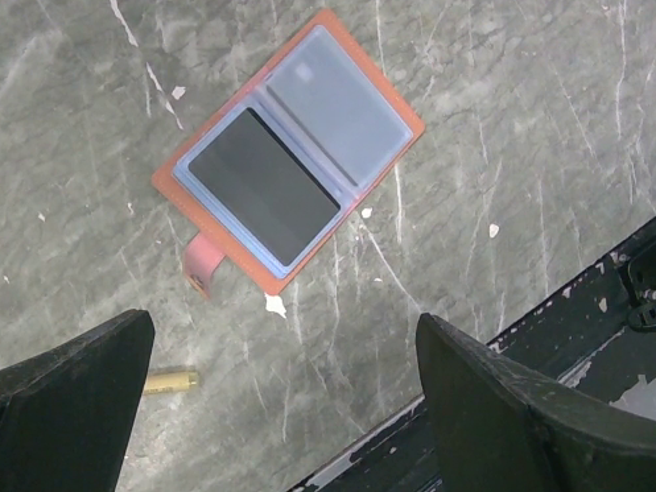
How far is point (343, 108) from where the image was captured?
32.8 cm

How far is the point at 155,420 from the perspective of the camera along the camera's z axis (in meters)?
0.301

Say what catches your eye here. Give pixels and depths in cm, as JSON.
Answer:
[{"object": "card holder", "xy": [289, 158], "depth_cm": 31.9}, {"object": "small brass-coloured stick", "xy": [169, 380], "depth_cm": 29.6}]

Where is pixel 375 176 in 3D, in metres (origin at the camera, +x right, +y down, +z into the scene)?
(0.031, -0.046, 0.343)

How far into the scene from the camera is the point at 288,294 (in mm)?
333

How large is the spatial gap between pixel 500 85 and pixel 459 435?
13.41 inches

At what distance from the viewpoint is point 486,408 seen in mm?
96

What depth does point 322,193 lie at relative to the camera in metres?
0.329

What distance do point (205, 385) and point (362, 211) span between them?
0.152 metres

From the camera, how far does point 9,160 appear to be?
270mm

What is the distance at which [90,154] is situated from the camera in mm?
285

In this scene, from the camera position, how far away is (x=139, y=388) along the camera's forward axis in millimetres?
138

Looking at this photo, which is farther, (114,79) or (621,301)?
(621,301)

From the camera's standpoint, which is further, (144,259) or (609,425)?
(144,259)

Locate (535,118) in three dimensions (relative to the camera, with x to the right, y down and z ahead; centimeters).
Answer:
(16.0, -9.9, 40.8)

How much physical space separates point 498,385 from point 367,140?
260 mm

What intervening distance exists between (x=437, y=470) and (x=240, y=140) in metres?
0.271

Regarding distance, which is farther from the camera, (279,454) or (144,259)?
(279,454)
